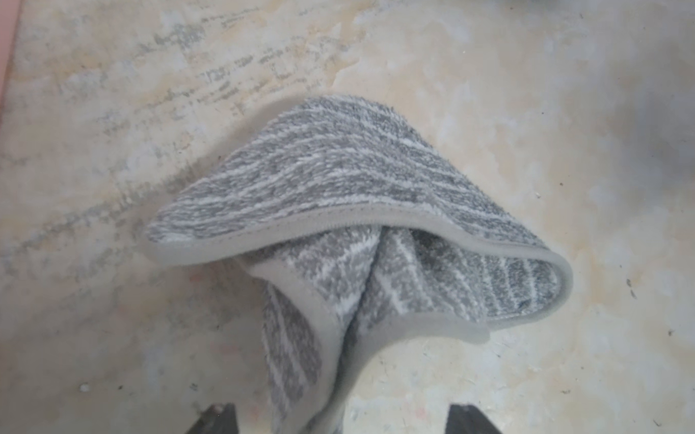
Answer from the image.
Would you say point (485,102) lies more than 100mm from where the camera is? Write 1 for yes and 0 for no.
1
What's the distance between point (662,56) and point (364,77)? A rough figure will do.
around 241mm
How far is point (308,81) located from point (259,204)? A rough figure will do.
around 102mm
